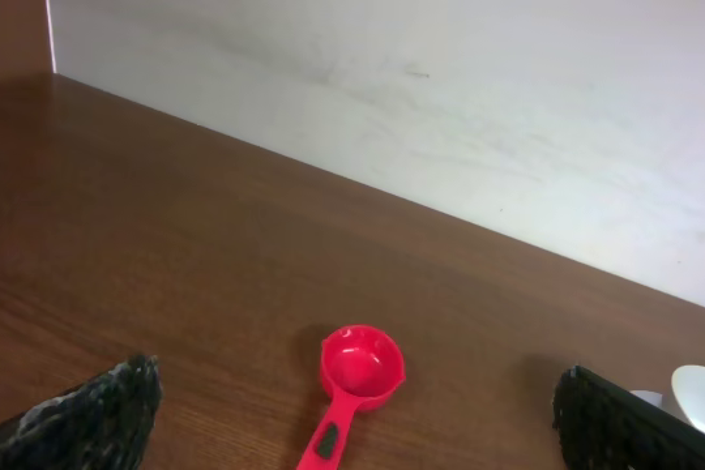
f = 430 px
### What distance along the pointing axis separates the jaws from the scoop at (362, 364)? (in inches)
Approximately 6.6 inches

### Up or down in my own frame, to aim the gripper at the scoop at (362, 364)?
Down

